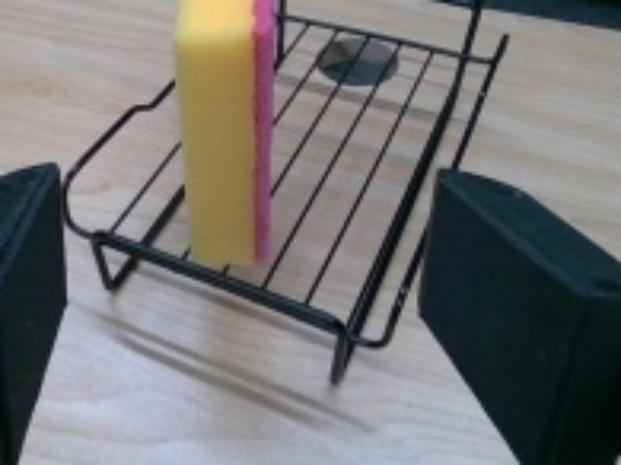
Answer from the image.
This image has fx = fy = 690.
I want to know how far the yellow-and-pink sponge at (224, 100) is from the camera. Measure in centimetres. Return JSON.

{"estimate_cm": 21.4}

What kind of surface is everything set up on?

A light wood-grain surface

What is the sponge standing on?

A black wire rack

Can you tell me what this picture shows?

A yellow and pink sponge stands upright on a black wire rack on a light wood-grain surface, with two dark gripper fingers at the sides of the view.

